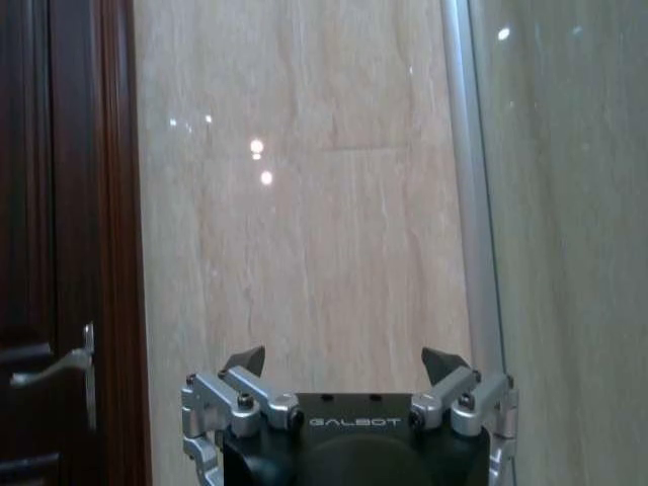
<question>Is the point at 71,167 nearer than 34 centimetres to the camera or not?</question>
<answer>No</answer>
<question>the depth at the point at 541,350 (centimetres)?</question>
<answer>53.0 centimetres</answer>
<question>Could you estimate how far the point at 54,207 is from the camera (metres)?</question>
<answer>0.575 metres</answer>
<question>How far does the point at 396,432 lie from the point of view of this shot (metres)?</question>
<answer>0.120 metres</answer>
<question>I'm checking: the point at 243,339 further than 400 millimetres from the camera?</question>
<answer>Yes</answer>
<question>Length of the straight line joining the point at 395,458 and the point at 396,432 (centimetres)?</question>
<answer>1.1 centimetres</answer>
